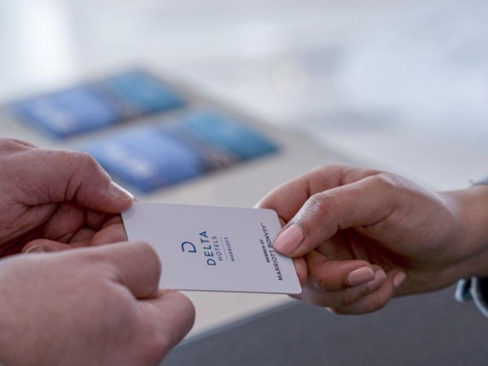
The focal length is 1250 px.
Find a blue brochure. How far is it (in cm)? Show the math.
Pixel: (177, 148)
Opposite edges: (80, 148), (269, 138)
Size in pixels = √((269 − 80)² + (148 − 138)²) = 189 px
Physical size ≈ 16.5 cm
Distance from the camera = focal length × physical size / size in pixels = 1250 × 16.5 / 189 = 109.1 cm
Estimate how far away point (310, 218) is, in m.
0.711
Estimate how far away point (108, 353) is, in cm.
58.7
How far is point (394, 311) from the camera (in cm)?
87.4
